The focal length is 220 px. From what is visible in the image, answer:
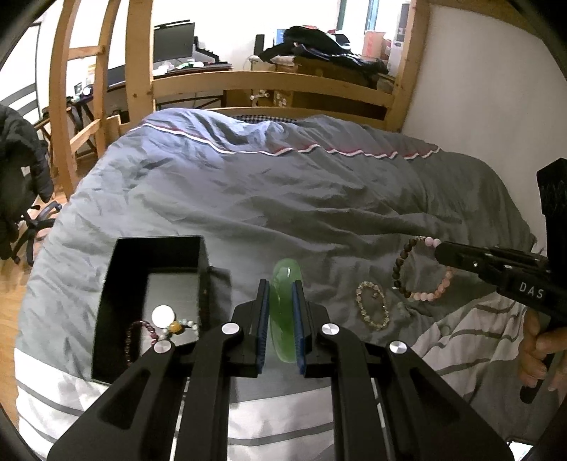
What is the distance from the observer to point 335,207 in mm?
378

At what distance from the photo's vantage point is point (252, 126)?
55.9 centimetres

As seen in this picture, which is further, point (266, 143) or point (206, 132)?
point (266, 143)

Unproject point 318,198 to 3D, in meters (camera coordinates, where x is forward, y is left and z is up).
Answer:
(0.378, -0.064, 0.066)

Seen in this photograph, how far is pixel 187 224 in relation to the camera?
1.011 ft

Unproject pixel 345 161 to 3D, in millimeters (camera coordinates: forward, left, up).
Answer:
(497, -156, 182)

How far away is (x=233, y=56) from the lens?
4.374ft

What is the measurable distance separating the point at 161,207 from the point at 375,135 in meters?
0.644

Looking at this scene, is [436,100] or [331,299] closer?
[331,299]

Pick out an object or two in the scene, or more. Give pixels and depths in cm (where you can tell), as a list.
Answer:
- amber bead [174,326]: 21.7 cm
- dark reddish bead bracelet [133,337]
- green bangle [285,312]
- striped grey-and-white sheet [461,340]
- rumpled grey duvet [284,199]: 35.8 cm

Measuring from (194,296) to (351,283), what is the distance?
21.4 centimetres

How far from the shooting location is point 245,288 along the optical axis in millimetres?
273

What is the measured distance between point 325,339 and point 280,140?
0.549 meters

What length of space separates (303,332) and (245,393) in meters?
0.171

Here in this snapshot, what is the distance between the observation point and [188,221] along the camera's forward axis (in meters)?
0.307

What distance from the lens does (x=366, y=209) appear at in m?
0.389

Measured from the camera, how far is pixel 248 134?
526 millimetres

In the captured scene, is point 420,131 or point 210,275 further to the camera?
point 420,131
